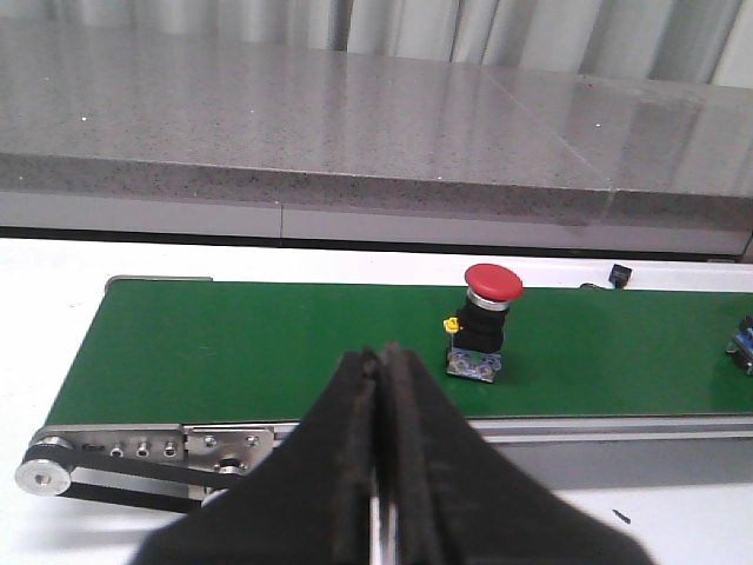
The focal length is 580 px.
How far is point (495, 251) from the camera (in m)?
0.70
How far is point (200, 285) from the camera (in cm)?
45.5
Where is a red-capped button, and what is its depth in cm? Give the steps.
Location: (495, 283)
Edges: (467, 282), (521, 282)
Size in the image = 521 - 467 = 54 px
True size ~ 3.6 cm
Distance = focal length * true size / size in the image = 580 * 3.6 / 54 = 38.7 cm
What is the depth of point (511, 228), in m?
0.68
